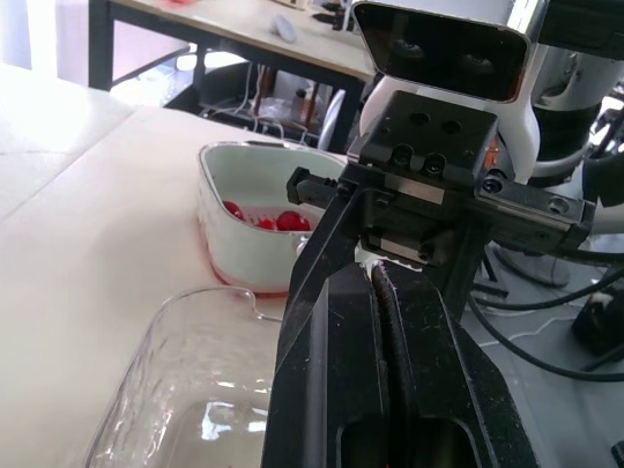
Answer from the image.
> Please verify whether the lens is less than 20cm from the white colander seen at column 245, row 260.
no
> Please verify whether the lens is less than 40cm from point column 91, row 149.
no
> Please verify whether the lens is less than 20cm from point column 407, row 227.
yes
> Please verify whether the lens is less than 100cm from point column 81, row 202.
yes
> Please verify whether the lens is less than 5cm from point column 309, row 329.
no
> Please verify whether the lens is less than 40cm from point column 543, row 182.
yes
